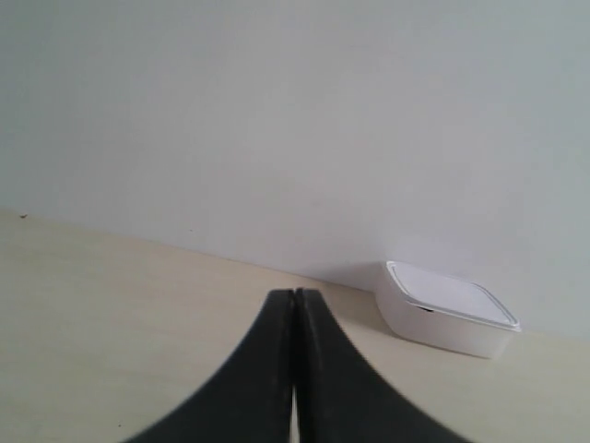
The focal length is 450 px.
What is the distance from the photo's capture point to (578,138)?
67.8 cm

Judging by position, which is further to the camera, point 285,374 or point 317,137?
point 317,137

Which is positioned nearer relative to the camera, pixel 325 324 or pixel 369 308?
pixel 325 324

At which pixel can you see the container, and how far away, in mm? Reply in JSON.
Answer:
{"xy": [449, 319], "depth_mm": 617}

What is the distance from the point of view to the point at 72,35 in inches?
22.96

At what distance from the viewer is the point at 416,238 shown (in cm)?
72.0

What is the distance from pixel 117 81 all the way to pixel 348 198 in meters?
0.36

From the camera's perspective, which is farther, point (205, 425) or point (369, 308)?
point (369, 308)

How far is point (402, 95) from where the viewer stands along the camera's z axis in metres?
0.64

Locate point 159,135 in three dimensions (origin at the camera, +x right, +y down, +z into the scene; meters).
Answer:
(-0.186, -0.092, 0.634)

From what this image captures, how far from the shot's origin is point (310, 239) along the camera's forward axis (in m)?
0.71

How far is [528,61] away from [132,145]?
0.56 metres

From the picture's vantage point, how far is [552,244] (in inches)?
29.11

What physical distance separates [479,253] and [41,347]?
62.1 centimetres

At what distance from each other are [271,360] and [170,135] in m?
0.59

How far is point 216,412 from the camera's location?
0.07m

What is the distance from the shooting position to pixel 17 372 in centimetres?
39.0

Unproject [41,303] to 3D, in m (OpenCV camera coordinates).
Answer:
(-0.267, 0.108, 0.485)
